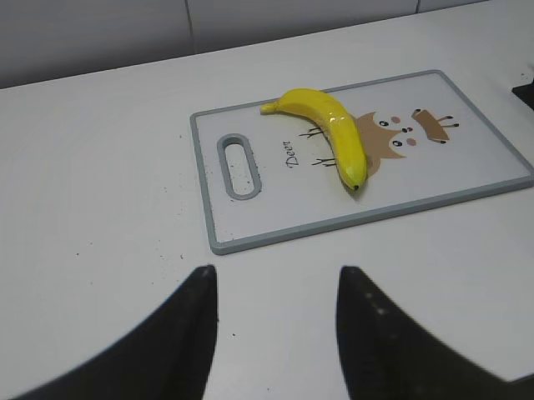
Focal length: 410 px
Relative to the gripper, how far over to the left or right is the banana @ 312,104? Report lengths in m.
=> 0.049 m to the right.
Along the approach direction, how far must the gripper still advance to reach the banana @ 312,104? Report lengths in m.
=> 0.401 m.
